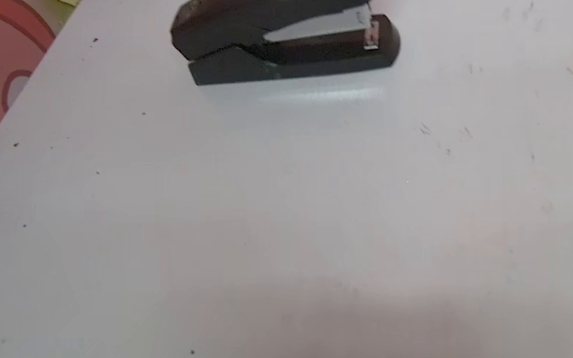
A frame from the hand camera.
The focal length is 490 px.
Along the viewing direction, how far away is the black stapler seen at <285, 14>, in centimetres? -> 21.4 centimetres.
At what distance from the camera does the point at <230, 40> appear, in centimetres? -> 23.1 centimetres.
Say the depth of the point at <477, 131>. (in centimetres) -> 19.2 centimetres.
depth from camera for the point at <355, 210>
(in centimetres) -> 19.2 centimetres.
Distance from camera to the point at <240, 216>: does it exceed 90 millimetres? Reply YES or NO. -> YES.
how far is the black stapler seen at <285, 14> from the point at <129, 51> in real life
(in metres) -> 0.120 metres.
